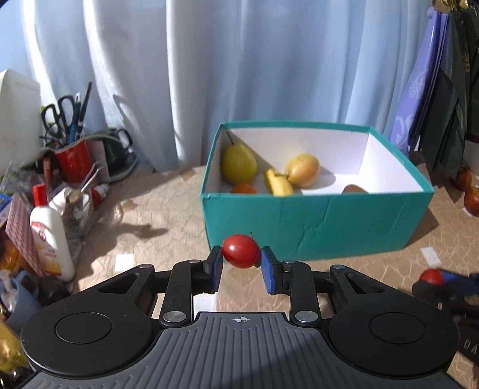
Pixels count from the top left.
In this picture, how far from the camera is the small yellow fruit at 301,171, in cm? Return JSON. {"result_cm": 36.2}
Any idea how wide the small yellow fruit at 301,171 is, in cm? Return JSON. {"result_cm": 5.6}
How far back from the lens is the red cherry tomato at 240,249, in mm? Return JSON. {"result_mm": 143}
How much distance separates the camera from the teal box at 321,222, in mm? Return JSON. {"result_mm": 226}
